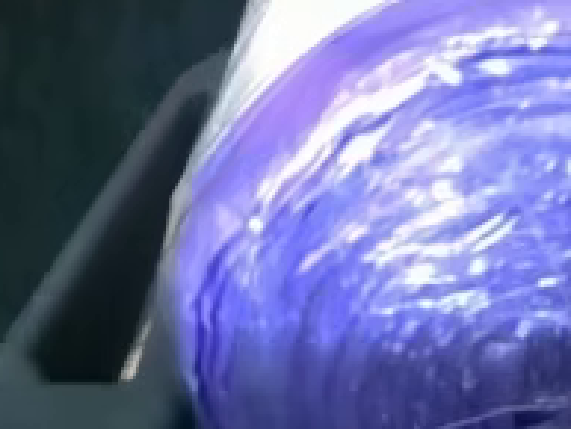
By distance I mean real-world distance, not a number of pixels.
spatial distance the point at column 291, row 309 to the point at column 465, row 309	13 mm
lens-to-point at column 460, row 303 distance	68 mm
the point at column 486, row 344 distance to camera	69 mm
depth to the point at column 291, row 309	72 mm
